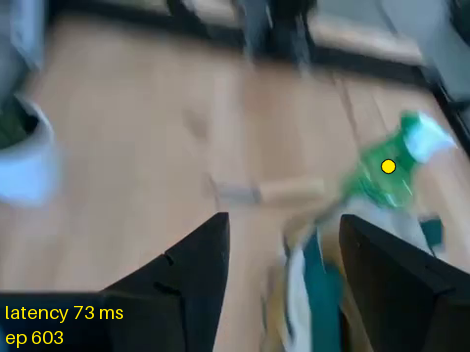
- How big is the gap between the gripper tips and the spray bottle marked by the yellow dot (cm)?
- 32.5 centimetres.
